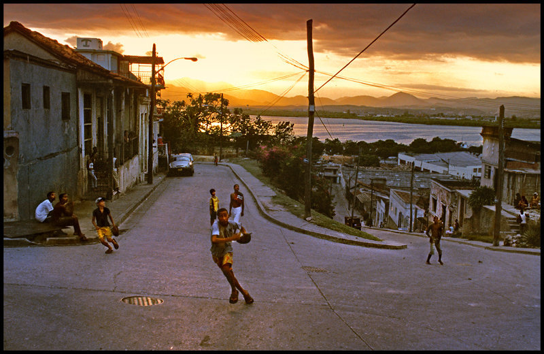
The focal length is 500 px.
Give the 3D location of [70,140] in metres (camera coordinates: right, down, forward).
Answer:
(-7.31, -1.32, 18.25)

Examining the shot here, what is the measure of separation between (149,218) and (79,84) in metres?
5.85

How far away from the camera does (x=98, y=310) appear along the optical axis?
7531mm

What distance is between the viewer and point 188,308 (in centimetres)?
798

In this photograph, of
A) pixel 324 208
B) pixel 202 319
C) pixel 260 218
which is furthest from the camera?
pixel 324 208

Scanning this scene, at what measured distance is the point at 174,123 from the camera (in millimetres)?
60844

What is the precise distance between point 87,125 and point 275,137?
52828 millimetres

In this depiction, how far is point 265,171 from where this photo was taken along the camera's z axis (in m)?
38.7

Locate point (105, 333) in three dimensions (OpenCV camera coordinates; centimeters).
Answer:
(-220, 206, 663)

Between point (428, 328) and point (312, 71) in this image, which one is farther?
point (312, 71)

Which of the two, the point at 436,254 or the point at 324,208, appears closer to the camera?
the point at 436,254

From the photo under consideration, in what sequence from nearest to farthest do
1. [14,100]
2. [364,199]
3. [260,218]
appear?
[14,100] → [260,218] → [364,199]

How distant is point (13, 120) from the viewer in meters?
13.2

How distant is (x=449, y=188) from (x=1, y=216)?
34.0 meters

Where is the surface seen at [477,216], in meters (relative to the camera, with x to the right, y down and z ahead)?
(13.15, 2.55, 32.28)

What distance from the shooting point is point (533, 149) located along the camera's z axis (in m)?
38.4

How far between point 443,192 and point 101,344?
3613 cm

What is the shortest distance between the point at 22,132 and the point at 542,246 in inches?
562

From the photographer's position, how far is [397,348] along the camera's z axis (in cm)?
675

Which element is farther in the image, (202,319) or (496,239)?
(496,239)

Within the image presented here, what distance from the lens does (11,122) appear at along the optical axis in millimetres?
13125

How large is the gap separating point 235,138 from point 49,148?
5479cm

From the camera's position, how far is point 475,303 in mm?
10070
